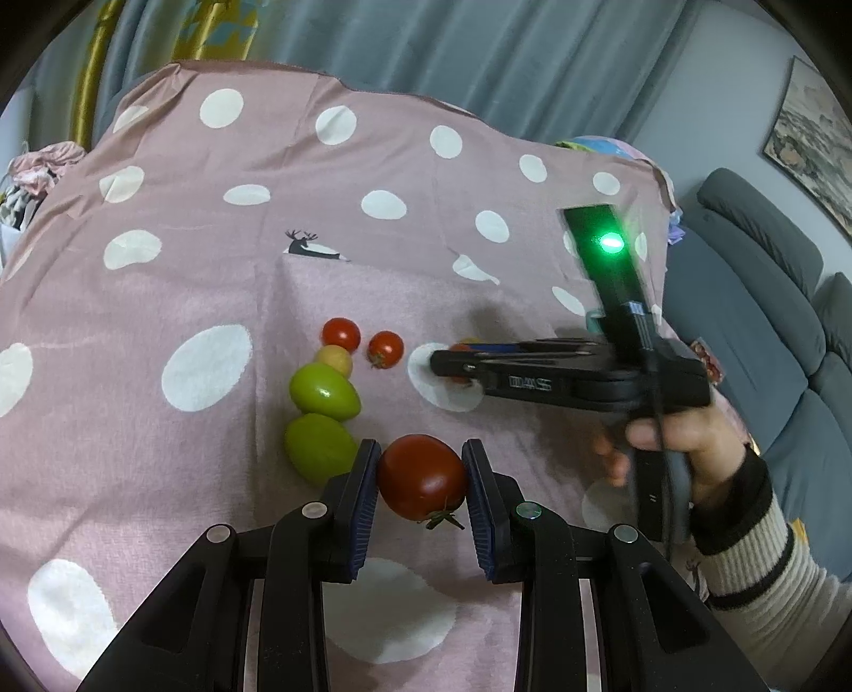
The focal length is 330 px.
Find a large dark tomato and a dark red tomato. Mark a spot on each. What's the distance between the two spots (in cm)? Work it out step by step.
Large dark tomato: at (421, 479), depth ~ 9.9 cm
Dark red tomato: at (341, 332), depth ~ 23.5 cm
Gap in the image plane ~ 8.3 cm
Depth gap = 23.5 - 9.9 = 13.6 cm
Distance = sqrt(gap in the image plane**2 + depth gap**2) = sqrt(8.3**2 + 13.6**2) = 15.9 cm
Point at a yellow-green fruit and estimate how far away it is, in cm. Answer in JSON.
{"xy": [320, 450], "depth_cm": 15.8}
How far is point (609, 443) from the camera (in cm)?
17.0
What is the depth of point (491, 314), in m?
0.332
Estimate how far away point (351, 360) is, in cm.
22.8
